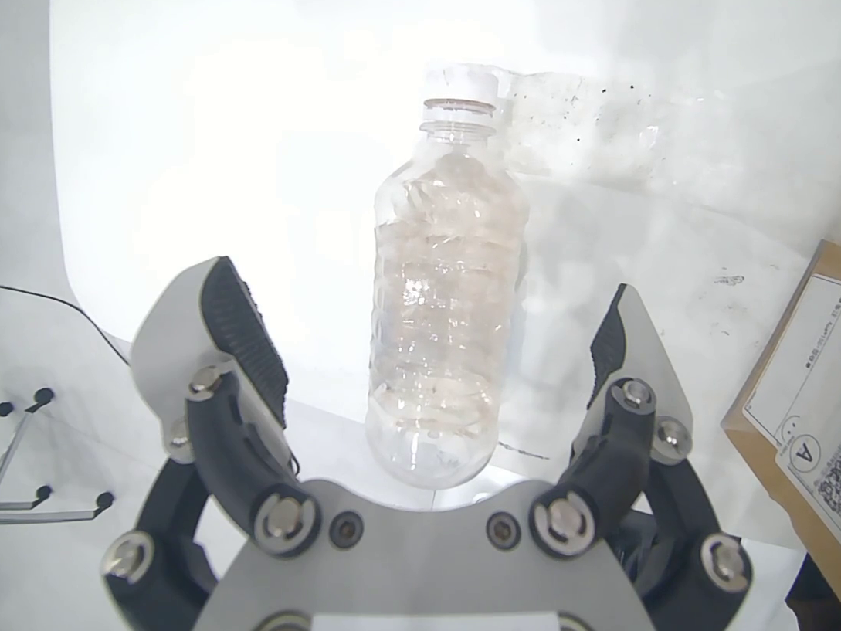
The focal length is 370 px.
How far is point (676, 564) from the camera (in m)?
0.065
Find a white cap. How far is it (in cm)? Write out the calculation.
Position in the image: (468, 83)
Endpoints: (426, 80), (498, 87)
Size in pixels = √((498 − 426)² + (87 − 80)²) = 72 px
Actual size ≈ 2.8 cm
Depth = focal length × actual size / size in pixels = 370 × 2.8 / 72 = 14.4 cm
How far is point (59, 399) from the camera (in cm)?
131.1
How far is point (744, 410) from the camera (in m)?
0.177
